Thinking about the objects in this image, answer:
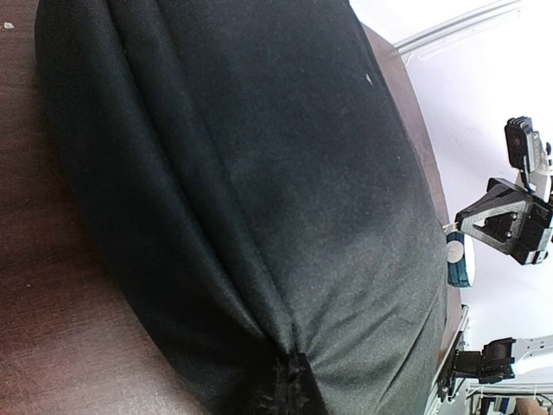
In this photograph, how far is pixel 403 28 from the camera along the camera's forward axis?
0.568 metres

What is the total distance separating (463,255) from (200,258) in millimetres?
499

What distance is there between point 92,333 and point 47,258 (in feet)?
0.150

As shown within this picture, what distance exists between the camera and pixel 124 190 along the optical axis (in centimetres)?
8.3

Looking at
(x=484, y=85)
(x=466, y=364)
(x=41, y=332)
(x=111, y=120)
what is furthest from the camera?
(x=484, y=85)

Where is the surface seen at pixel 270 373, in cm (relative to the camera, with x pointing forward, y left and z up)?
(8.0, 0.4, -4.8)

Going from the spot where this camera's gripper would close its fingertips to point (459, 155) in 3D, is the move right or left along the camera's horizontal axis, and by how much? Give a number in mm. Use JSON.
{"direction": "right", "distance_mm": 443}

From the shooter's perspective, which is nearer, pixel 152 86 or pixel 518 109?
pixel 152 86

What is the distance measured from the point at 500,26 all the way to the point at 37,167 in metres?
0.884

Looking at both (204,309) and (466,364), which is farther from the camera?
(466,364)

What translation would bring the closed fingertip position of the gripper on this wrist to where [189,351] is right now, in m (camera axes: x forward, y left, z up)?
(0.003, 0.036, 0.003)

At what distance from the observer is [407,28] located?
56.9 cm

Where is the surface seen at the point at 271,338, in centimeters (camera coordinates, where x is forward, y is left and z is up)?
(9.0, 0.4, -4.0)

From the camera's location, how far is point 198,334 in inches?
3.68

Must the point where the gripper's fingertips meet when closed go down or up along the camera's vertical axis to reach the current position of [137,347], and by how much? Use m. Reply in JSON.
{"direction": "down", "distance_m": 0.021}

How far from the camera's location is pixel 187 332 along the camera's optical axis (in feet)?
0.309

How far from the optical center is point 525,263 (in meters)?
0.227

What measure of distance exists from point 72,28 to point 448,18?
0.785m

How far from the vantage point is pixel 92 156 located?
82 millimetres

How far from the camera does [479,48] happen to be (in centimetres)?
53.2

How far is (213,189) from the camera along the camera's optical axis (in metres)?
0.085

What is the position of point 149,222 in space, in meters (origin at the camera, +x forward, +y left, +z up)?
(0.085, 0.042, -0.002)

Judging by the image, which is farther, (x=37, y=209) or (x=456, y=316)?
(x=456, y=316)

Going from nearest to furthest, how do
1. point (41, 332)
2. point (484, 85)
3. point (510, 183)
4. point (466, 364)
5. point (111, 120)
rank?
point (111, 120) → point (41, 332) → point (510, 183) → point (466, 364) → point (484, 85)

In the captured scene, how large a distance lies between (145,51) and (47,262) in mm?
114

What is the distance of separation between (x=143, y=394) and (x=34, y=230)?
10.9 centimetres

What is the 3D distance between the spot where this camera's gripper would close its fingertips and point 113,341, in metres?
0.102
